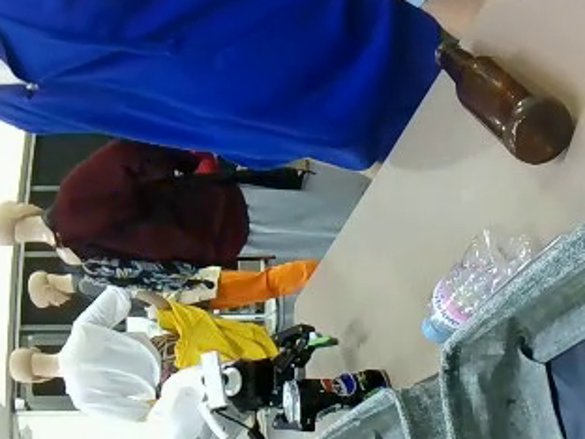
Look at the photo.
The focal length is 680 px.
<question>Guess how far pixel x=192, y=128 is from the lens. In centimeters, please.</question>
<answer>80.0 centimeters.</answer>
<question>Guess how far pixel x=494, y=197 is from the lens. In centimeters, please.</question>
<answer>59.2 centimeters.</answer>
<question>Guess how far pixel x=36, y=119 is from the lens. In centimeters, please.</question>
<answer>77.2 centimeters.</answer>
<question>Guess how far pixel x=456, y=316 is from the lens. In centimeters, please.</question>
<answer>56.9 centimeters.</answer>
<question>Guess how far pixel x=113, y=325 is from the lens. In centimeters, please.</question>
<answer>263.9 centimeters.</answer>
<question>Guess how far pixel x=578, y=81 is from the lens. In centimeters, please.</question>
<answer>46.9 centimeters.</answer>
